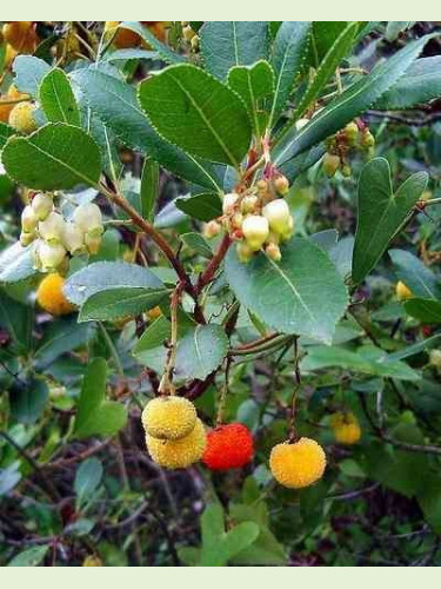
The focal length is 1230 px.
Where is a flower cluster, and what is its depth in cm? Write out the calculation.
Position in the image: (256, 218)
Endpoints: (234, 239), (288, 187)
Size in the image = √((288 − 234)² + (239 − 187)²) = 75 px
Actual size ≈ 2.2 cm
Distance from the camera = focal length × actual size / size in the image = 1230 × 2.2 / 75 = 36.1 cm
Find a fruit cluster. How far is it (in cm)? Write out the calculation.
Position in the image: (222, 445)
Endpoints: (142, 424), (323, 471)
Size in the image = √((323 − 142)² + (471 − 424)²) = 187 px
Actual size ≈ 6.9 cm
Distance from the camera = focal length × actual size / size in the image = 1230 × 6.9 / 187 = 45.4 cm
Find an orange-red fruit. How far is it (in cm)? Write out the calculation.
Position in the image: (228, 447)
Endpoints: (204, 462), (251, 434)
Size in the image = √((251 − 204)² + (462 − 434)²) = 55 px
Actual size ≈ 2.1 cm
Distance from the camera = focal length × actual size / size in the image = 1230 × 2.1 / 55 = 47.0 cm
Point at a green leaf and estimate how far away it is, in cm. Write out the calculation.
Position in the image: (353, 100)
Endpoints: (279, 161), (431, 37)
Size in the image = √((431 − 279)² + (161 − 37)²) = 196 px
Actual size ≈ 6.0 cm
Distance from the camera = focal length × actual size / size in the image = 1230 × 6.0 / 196 = 37.7 cm
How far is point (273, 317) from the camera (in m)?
0.359
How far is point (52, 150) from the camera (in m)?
0.371
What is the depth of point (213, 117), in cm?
36.3
